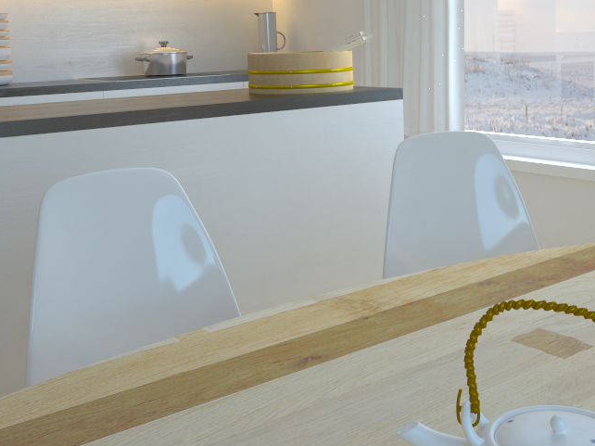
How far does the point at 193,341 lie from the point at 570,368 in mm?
501

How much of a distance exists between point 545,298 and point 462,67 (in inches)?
112

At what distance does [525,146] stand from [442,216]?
2033 mm

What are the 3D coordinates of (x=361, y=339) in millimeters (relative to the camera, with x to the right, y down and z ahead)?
(88, 157, 1129)

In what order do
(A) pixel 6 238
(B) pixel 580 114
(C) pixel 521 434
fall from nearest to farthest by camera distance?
(C) pixel 521 434 < (A) pixel 6 238 < (B) pixel 580 114

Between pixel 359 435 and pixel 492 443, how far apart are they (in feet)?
0.90

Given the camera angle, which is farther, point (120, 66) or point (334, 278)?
point (120, 66)

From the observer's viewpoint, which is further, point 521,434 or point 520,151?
point 520,151

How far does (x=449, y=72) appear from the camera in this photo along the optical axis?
3.93m

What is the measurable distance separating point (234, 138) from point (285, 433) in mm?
1695

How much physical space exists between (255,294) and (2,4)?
2.60 metres

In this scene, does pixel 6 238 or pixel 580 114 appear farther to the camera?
pixel 580 114

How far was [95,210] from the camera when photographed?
1552 millimetres

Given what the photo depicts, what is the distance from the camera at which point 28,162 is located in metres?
2.17

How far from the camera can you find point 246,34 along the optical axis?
17.0ft

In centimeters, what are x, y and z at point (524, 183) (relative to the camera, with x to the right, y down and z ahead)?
(106, -18, 378)

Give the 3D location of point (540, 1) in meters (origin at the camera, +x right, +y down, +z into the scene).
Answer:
(1.12, -1.01, 3.62)

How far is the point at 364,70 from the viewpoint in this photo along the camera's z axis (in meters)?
4.47

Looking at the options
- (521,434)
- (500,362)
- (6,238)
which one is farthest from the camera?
(6,238)

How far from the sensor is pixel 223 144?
248 centimetres

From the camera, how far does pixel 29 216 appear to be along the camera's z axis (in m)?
2.19

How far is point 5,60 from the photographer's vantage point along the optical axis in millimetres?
4190

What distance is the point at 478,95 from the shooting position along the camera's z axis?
404 centimetres
